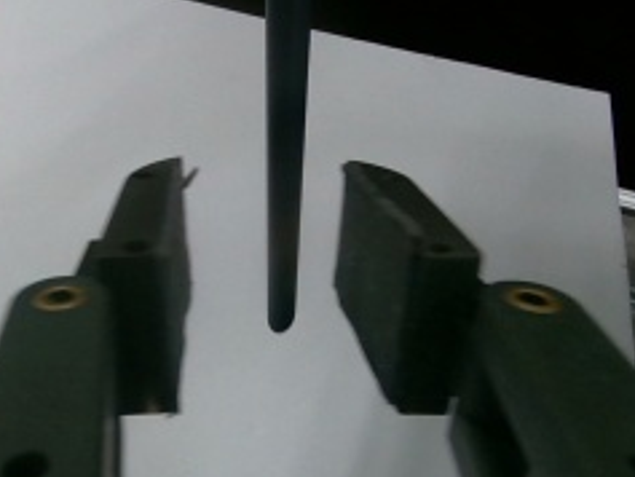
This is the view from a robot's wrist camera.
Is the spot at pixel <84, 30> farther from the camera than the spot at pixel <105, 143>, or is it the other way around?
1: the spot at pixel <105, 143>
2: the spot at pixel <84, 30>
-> 2: the spot at pixel <84, 30>
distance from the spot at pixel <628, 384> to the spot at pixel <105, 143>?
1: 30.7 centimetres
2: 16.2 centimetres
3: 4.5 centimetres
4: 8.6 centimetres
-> 1: 30.7 centimetres
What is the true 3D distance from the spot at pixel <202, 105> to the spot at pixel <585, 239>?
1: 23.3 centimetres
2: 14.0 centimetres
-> 1: 23.3 centimetres
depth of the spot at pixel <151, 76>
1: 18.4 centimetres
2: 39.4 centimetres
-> 2: 39.4 centimetres
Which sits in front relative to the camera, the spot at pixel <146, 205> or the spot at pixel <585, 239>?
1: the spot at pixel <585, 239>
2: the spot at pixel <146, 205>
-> 2: the spot at pixel <146, 205>
